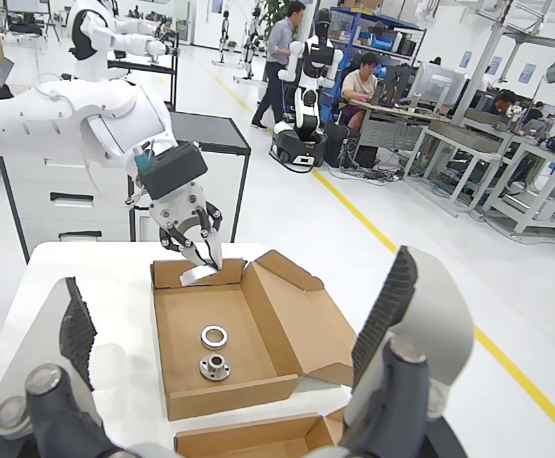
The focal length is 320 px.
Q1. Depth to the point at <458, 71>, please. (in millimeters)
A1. 4258 millimeters

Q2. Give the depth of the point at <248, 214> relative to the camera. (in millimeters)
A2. 2530 millimeters

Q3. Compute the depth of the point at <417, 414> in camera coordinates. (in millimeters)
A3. 66 millimeters

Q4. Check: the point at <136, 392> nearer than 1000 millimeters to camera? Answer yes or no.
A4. Yes

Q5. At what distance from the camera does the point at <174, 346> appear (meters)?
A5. 0.562 meters

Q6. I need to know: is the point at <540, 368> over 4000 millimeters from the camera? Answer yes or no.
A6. No

